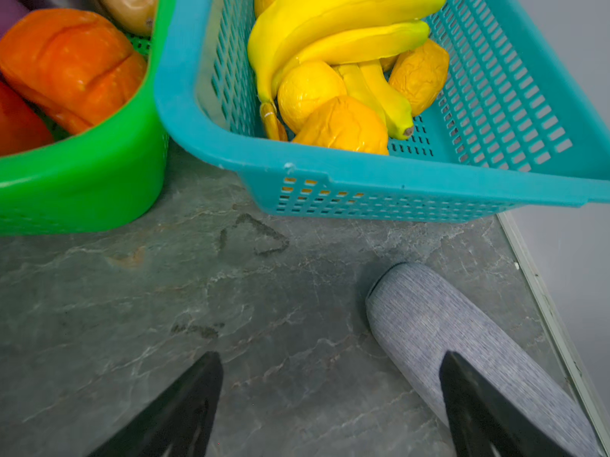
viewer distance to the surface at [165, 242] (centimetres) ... 18
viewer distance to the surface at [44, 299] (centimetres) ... 16
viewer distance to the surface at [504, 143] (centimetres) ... 20
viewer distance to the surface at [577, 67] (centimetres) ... 22
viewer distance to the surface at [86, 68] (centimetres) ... 14
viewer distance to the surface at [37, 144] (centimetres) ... 15
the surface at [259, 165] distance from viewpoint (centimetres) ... 9
